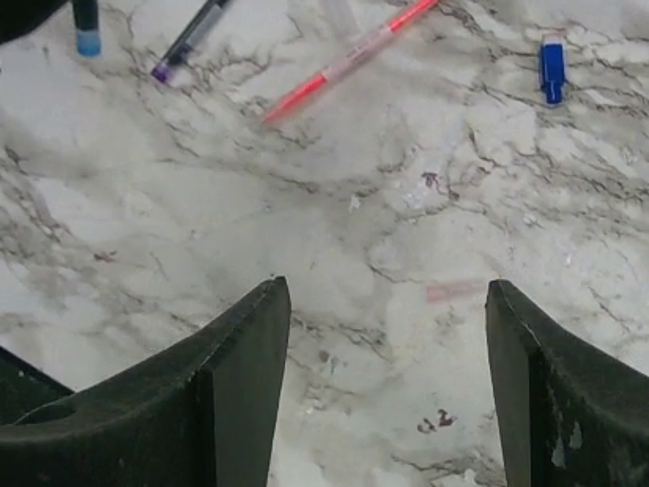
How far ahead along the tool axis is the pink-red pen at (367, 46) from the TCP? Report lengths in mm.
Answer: Around 231 millimetres.
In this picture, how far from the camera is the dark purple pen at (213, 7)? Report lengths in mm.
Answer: Around 374 millimetres.
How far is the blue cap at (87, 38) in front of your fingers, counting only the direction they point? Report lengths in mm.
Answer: Around 132 millimetres.
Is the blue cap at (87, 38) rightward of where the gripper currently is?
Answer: No.
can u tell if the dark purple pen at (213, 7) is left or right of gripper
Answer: Left.
